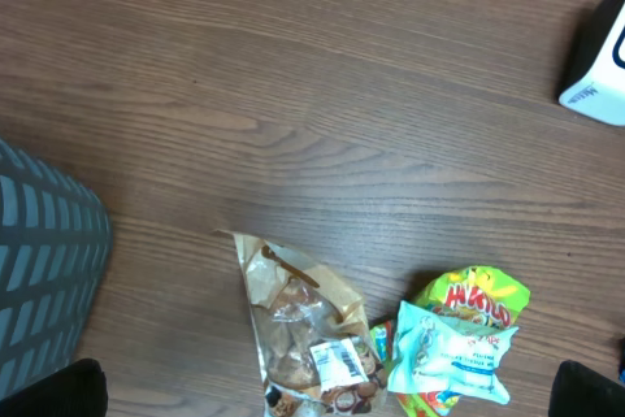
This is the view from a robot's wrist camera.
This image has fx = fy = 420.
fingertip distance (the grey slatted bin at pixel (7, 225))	7.3 inches
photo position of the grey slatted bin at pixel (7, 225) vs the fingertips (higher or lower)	higher
